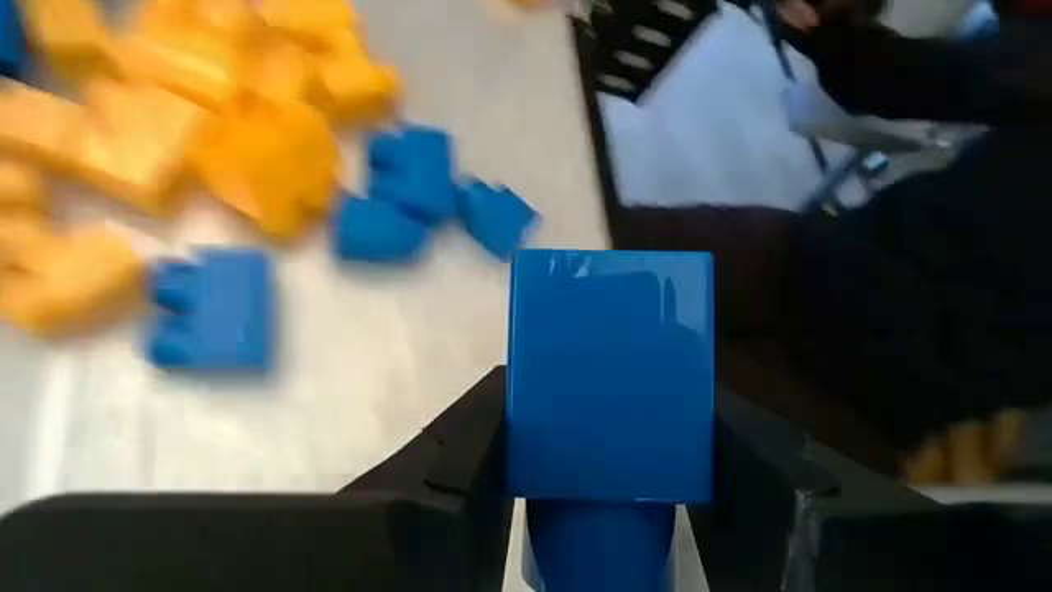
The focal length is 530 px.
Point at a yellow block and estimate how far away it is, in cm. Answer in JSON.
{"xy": [74, 278], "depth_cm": 25.4}
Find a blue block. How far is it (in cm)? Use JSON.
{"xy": [612, 387], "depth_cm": 8.8}
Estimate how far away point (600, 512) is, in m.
0.090
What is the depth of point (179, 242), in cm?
30.7
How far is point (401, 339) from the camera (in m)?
0.340
